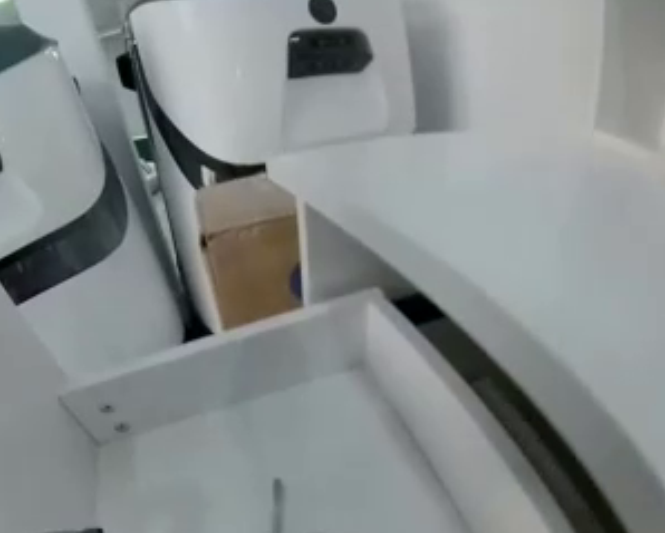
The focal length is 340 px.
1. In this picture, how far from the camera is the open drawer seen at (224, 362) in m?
0.261 m.
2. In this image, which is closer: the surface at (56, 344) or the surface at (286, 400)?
The surface at (286, 400).
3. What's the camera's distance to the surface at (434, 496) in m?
0.231 m.
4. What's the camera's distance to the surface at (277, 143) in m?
0.601 m.
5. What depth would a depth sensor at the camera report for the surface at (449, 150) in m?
0.257 m.
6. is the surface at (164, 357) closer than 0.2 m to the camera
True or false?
False.
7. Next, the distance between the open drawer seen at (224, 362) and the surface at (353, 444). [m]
0.131 m.
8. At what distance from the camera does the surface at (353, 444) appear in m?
0.263 m.
